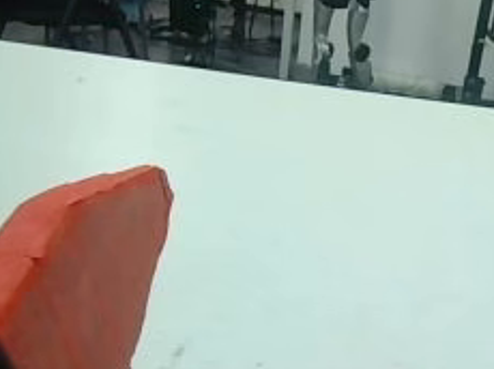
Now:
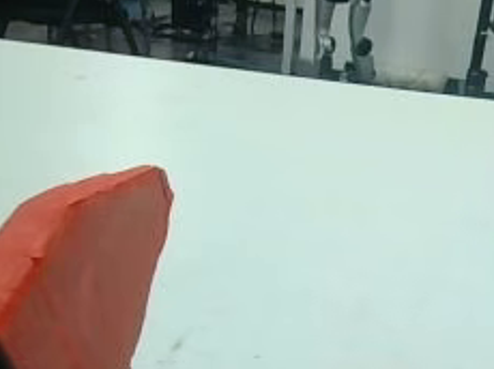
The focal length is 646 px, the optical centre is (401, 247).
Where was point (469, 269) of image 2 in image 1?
[467, 273]
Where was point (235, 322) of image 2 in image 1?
[234, 324]
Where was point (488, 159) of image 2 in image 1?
[486, 165]
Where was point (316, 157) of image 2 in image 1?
[315, 161]
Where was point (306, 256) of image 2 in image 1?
[305, 258]
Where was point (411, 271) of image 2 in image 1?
[410, 275]
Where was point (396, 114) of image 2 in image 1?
[395, 119]
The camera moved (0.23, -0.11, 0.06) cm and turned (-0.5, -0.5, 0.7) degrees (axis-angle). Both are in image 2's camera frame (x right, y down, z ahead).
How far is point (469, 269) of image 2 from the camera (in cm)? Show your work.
Match in image 1: (467, 273)
Lens distortion: small
Without the rotation = (467, 273) rotated by (0.5, 0.5, -0.7) degrees = (473, 267)
Disparity in x = 473 − 469 = 4 px, too small to triangulate
Depth by eye ≈ 35.1 cm
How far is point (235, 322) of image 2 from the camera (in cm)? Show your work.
Match in image 1: (234, 324)
Lens distortion: small
Without the rotation = (234, 324) rotated by (0.5, 0.5, -0.7) degrees = (241, 320)
Disparity in x = 241 − 235 = 6 px, too small to triangulate
Depth by eye ≈ 27.3 cm
